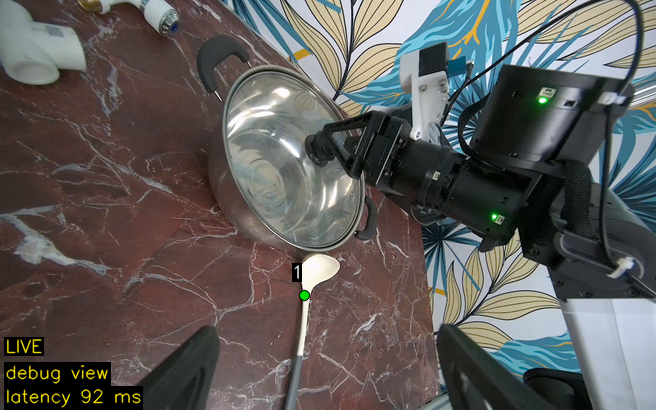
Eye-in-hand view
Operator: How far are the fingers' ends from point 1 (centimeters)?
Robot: around 33.2cm
